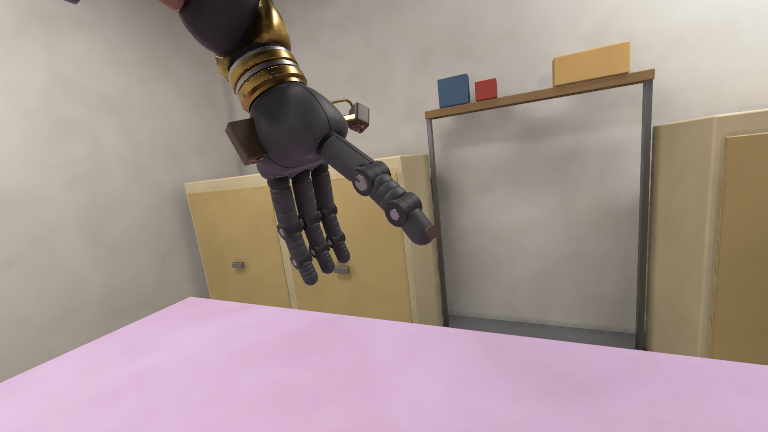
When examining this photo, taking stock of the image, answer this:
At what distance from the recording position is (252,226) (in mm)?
2082

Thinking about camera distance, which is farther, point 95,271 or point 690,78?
point 95,271

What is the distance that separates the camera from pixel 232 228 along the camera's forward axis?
85.34 inches

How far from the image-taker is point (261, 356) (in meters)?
0.725

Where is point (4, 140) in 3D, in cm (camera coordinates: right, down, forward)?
(-204.0, -40.6, 160.0)

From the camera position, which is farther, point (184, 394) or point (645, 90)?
point (645, 90)

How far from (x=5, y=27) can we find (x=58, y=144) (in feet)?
2.057

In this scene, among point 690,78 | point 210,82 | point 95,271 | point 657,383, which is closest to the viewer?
point 657,383

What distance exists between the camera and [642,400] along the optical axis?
0.483 metres

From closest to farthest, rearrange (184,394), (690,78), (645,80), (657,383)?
(657,383)
(184,394)
(645,80)
(690,78)

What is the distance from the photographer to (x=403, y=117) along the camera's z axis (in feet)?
7.280

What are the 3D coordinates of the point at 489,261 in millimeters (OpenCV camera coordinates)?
(773, 333, 2180)

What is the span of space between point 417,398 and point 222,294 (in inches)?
90.11

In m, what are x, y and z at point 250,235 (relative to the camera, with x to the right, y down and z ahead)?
(-0.945, 0.138, 2.108)

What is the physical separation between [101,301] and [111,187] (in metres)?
0.755

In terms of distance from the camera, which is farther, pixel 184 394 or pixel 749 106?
pixel 749 106

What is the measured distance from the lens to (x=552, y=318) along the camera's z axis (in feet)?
6.840

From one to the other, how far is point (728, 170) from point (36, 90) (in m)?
3.348

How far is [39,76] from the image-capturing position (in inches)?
67.98

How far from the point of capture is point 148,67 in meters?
2.244

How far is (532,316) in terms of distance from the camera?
213.6 cm

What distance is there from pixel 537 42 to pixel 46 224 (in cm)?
309.3

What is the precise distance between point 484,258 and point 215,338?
181.8 cm
